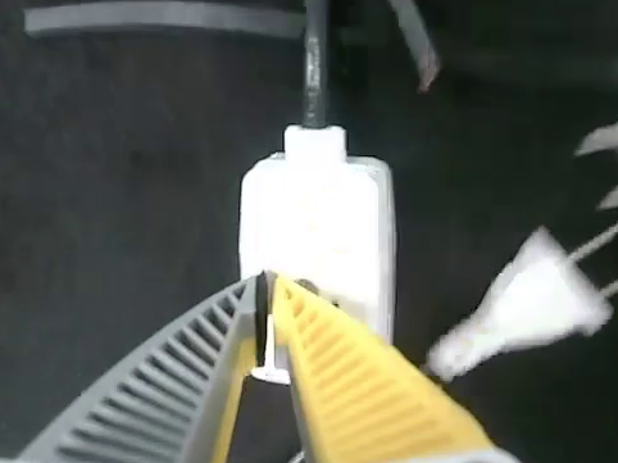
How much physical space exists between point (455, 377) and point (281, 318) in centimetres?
6.4

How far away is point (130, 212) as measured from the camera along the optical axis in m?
0.13

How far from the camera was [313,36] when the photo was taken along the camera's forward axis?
0.371 ft

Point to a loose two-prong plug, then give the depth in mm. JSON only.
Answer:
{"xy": [527, 302], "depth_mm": 146}

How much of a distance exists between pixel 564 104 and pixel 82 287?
0.390ft

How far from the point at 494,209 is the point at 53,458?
103mm

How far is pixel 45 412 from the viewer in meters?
0.15

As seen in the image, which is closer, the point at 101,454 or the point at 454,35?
the point at 101,454

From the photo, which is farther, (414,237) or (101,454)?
(414,237)

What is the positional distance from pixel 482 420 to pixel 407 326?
0.04m

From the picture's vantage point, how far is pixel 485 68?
0.411ft

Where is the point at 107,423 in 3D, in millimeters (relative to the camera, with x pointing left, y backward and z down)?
(30, -87, 28)

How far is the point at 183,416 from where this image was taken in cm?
8.9

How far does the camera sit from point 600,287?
0.476 ft

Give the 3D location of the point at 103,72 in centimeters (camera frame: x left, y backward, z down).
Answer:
(4.4, -12.3, -3.4)

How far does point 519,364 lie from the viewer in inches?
6.02

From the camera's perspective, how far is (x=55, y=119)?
0.13 metres

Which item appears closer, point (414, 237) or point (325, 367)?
point (325, 367)

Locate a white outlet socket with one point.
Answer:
(316, 218)
